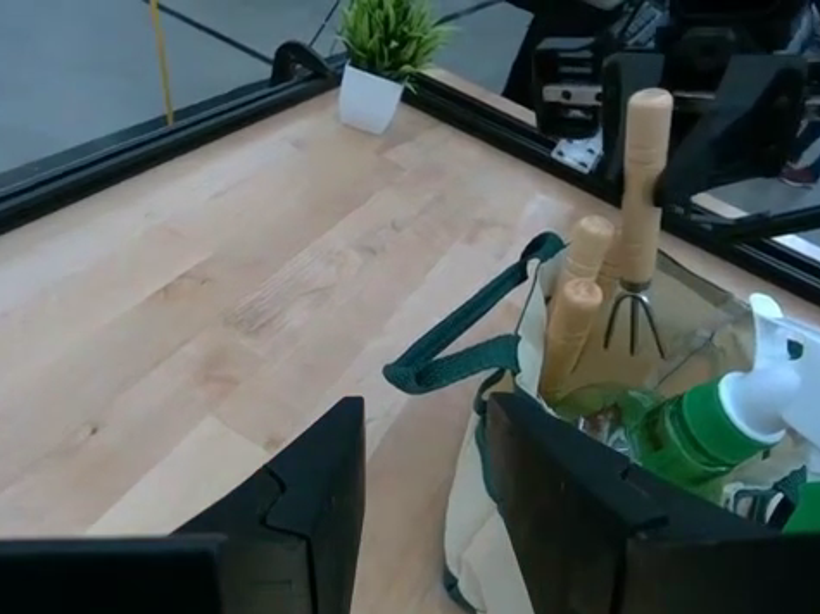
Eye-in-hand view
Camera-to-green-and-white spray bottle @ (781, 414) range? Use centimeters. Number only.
18.9
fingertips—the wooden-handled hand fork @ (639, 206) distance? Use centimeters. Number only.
18.7
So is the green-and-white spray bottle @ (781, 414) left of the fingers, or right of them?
right
